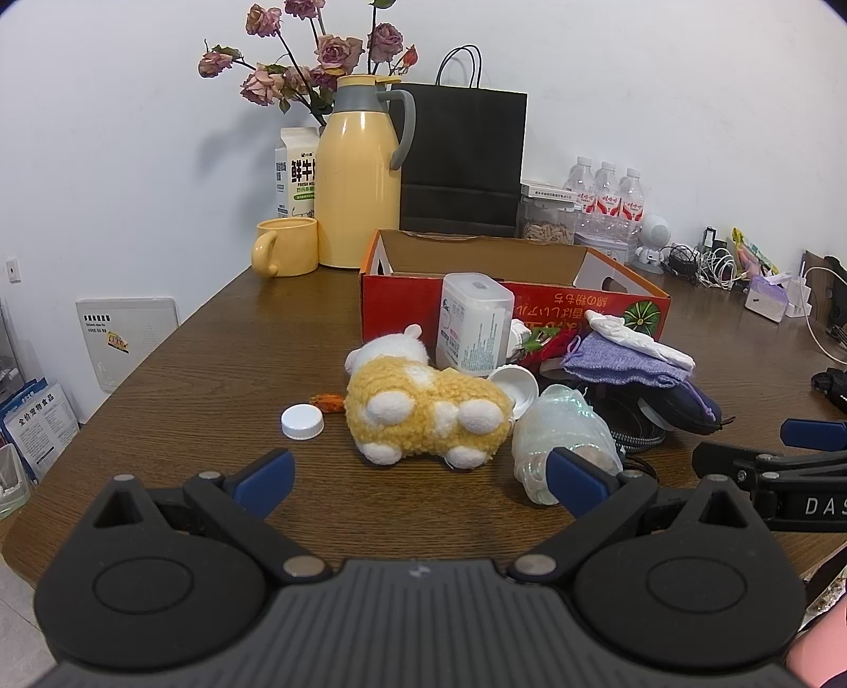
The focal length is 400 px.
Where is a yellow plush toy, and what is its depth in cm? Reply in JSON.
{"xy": [424, 413], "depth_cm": 22.0}
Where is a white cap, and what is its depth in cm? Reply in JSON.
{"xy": [302, 421], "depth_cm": 25.8}
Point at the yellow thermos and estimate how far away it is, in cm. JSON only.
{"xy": [360, 175], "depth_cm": 53.5}
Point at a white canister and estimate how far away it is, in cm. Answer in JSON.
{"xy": [474, 331], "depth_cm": 28.6}
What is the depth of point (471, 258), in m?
0.564
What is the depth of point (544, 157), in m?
0.750
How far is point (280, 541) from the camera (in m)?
0.066
